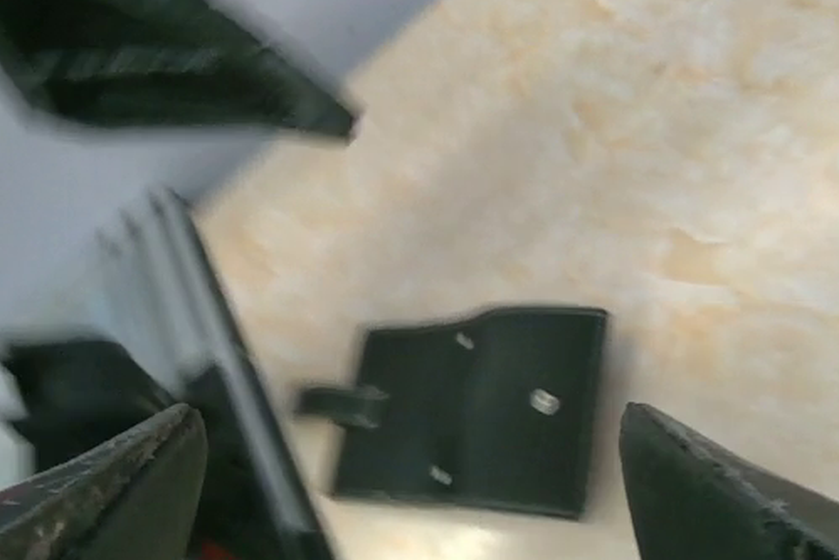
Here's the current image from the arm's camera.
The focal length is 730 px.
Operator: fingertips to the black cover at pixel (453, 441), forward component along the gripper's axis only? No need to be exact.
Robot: 11 centimetres
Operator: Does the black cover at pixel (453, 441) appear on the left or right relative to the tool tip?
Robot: Right
